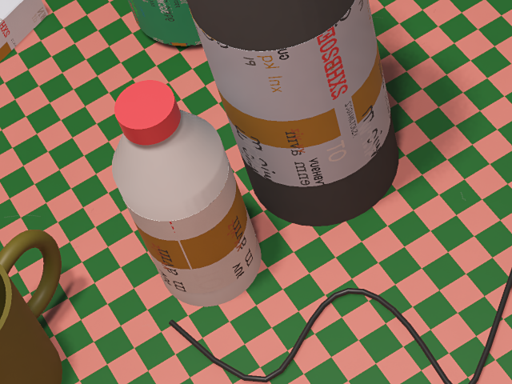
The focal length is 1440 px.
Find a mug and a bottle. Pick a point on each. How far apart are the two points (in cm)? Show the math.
Mug: at (20, 322), depth ≈ 73.2 cm
Bottle: at (183, 198), depth ≈ 71.3 cm
Difference across the image ≈ 10.5 cm
Depth difference = 73.2 - 71.3 = 1.9 cm
Straight-line distance = √(difference across the image² + depth difference²) = √(10.5² + 1.9²) = 10.7 cm
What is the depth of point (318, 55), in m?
0.696
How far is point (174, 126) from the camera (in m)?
0.697
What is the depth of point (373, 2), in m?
0.899
